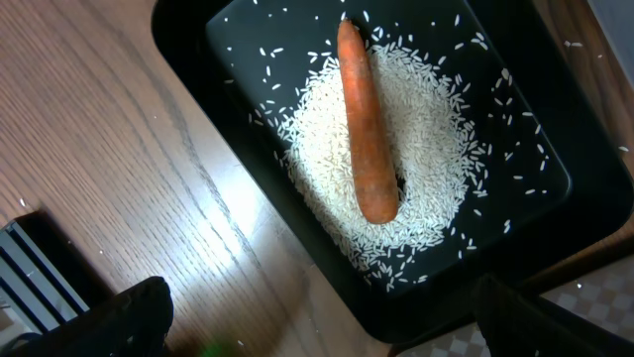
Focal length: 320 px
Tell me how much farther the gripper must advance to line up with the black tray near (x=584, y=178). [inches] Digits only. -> 4.8
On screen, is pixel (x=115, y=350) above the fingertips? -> No
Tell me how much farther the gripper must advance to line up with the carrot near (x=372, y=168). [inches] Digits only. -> 4.6
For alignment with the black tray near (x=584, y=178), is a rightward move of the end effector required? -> Yes
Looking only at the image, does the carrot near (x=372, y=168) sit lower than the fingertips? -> No
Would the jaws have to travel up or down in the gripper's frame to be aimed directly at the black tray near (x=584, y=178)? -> down
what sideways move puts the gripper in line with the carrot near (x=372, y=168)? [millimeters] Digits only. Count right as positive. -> +35
